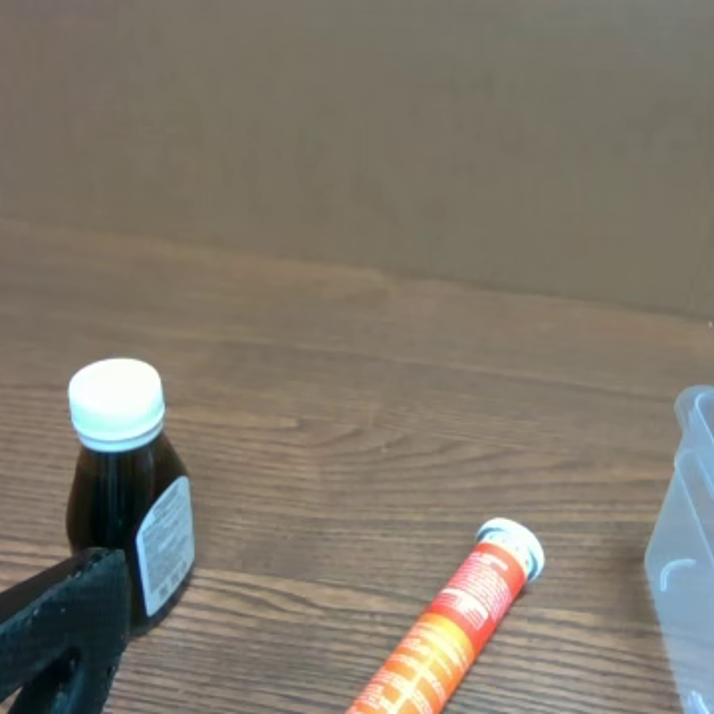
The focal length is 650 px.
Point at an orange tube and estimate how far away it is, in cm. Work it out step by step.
Position in the image: (417, 681)
Endpoints: (424, 611), (479, 651)
Size in pixels = √((479 - 424)² + (651 - 611)²) = 68 px
Actual size ≈ 2.6 cm
Depth = focal length × actual size / size in pixels = 650 × 2.6 / 68 = 24.9 cm
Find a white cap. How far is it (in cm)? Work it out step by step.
Position in the image: (118, 389)
Endpoints: (111, 359), (122, 451)
Size in pixels = √((122 - 111)² + (451 - 359)²) = 93 px
Actual size ≈ 3.3 cm
Depth = focal length × actual size / size in pixels = 650 × 3.3 / 93 = 23.1 cm
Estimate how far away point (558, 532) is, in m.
0.343
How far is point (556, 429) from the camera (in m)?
0.427
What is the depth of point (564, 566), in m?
0.324
